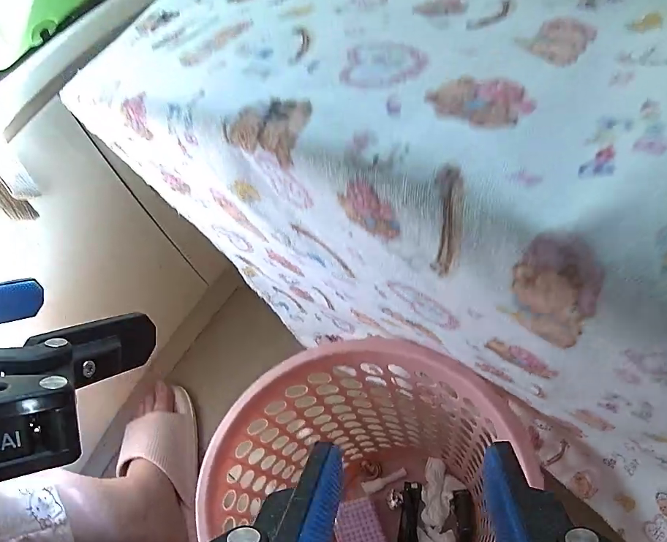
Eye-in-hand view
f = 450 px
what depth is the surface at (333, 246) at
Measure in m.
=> 0.189 metres
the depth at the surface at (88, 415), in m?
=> 0.509 metres
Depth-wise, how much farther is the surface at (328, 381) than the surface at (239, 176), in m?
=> 0.176 metres
